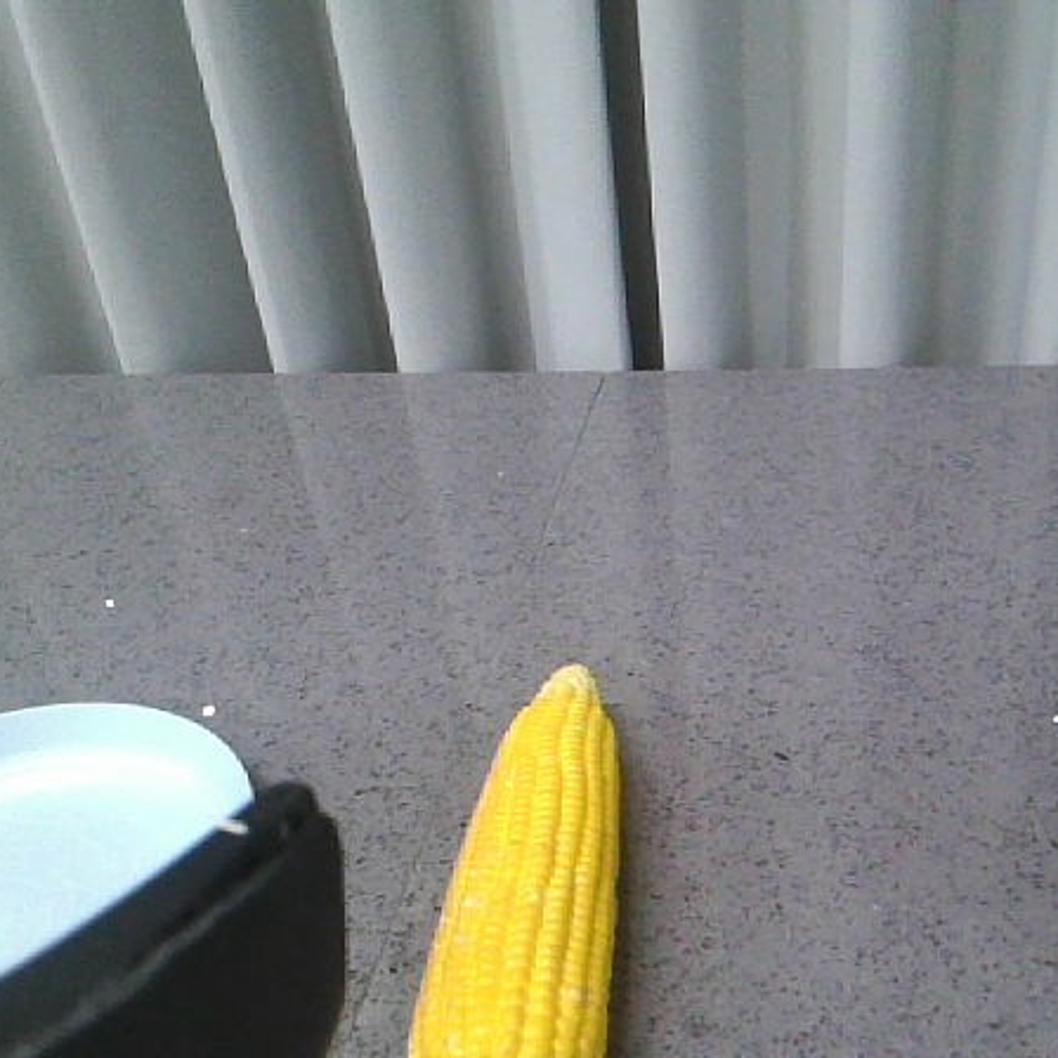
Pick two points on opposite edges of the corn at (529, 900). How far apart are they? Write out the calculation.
True size ≈ 4.8 cm
Edge pixels: (446, 894), (613, 907)
Size in pixels = √((613 - 446)² + (907 - 894)²) = 168 px
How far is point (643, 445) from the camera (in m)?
0.662
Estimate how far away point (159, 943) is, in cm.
8.4
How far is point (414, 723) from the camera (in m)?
0.462
